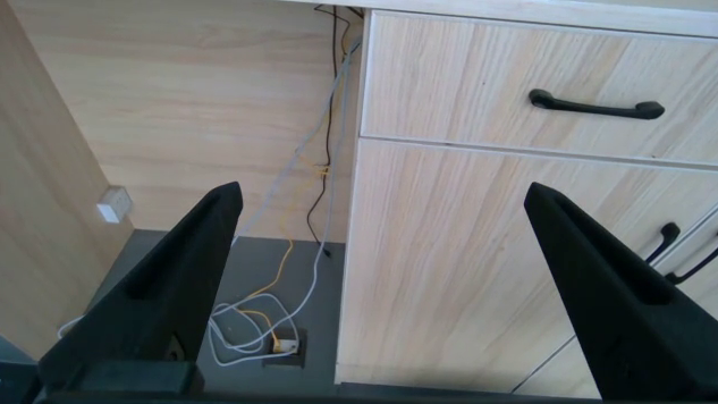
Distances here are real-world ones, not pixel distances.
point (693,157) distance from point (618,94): 12.6 centimetres
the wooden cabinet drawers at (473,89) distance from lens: 34.8 centimetres
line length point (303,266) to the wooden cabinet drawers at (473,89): 94.8 centimetres
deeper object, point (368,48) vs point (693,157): point (693,157)
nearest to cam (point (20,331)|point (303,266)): point (20,331)
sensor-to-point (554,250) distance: 11.9 centimetres
